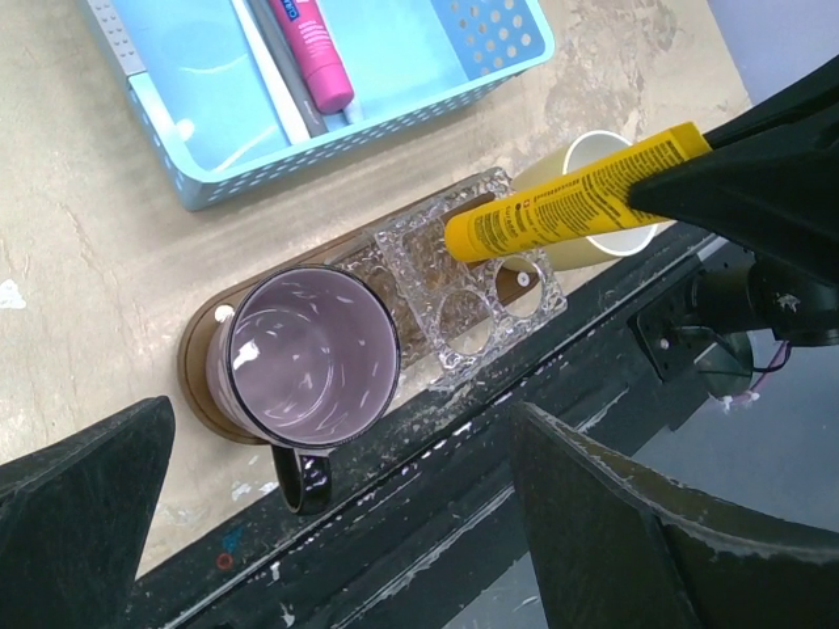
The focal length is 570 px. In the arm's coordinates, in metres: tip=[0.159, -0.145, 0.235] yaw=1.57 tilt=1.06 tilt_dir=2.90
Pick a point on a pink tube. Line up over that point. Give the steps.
Pink tube: pixel (315, 36)
Spot straight below the gripper: (242, 412)
Error right in the picture ≈ 0.054 m
Error up in the picture ≈ 0.258 m
Picture right, in the arm's axes = (cos(yaw), sin(yaw)) = (cos(1.57), sin(1.57)) = (0.001, 1.000)
Picture up, in the arm's axes = (-sin(yaw), cos(yaw)) = (-1.000, 0.001)
Move = error right × picture right + error up × picture up = 0.054 × (0.001, 1.000) + 0.258 × (-1.000, 0.001) = (-0.258, 0.054) m
New position = tip + move = (0.159, -0.145) + (-0.258, 0.054) = (-0.099, -0.091) m
Distance to move = √((-0.258)² + 0.054²) = 0.264 m
Lined up to begin with (within 0.02 m)? 0.264 ≥ 0.02, so no
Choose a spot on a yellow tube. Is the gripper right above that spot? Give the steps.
Yellow tube: pixel (573, 209)
Spot straight below the gripper: (242, 412)
Error right in the picture ≈ 0.122 m
Error up in the picture ≈ 0.088 m
Picture right, in the arm's axes = (cos(yaw), sin(yaw)) = (cos(1.57), sin(1.57)) = (0.001, 1.000)
Picture up, in the arm's axes = (-sin(yaw), cos(yaw)) = (-1.000, 0.001)
Move = error right × picture right + error up × picture up = 0.122 × (0.001, 1.000) + 0.088 × (-1.000, 0.001) = (-0.088, 0.122) m
New position = tip + move = (0.159, -0.145) + (-0.088, 0.122) = (0.071, -0.023) m
Distance to move = √((-0.088)² + 0.122²) = 0.150 m
Lined up (within 0.02 m)? 0.150 ≥ 0.02, so no
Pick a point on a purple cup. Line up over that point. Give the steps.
Purple cup: pixel (303, 367)
Spot straight below the gripper: (242, 412)
Error right in the picture ≈ 0.053 m
Error up in the picture ≈ 0.029 m
Picture right, in the arm's axes = (cos(yaw), sin(yaw)) = (cos(1.57), sin(1.57)) = (0.001, 1.000)
Picture up, in the arm's axes = (-sin(yaw), cos(yaw)) = (-1.000, 0.001)
Move = error right × picture right + error up × picture up = 0.053 × (0.001, 1.000) + 0.029 × (-1.000, 0.001) = (-0.029, 0.053) m
New position = tip + move = (0.159, -0.145) + (-0.029, 0.053) = (0.130, -0.092) m
Distance to move = √((-0.029)² + 0.053²) = 0.060 m
Lined up to begin with (within 0.02 m)? 0.060 ≥ 0.02, so no
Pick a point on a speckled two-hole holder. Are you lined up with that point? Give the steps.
Speckled two-hole holder: pixel (353, 254)
Spot straight below the gripper: (242, 412)
Error right in the picture ≈ 0.068 m
Error up in the picture ≈ 0.092 m
Picture right, in the arm's axes = (cos(yaw), sin(yaw)) = (cos(1.57), sin(1.57)) = (0.001, 1.000)
Picture up, in the arm's axes = (-sin(yaw), cos(yaw)) = (-1.000, 0.001)
Move = error right × picture right + error up × picture up = 0.068 × (0.001, 1.000) + 0.092 × (-1.000, 0.001) = (-0.092, 0.068) m
New position = tip + move = (0.159, -0.145) + (-0.092, 0.068) = (0.067, -0.077) m
Distance to move = √((-0.092)² + 0.068²) = 0.114 m
Lined up (within 0.02 m)? 0.114 ≥ 0.02, so no
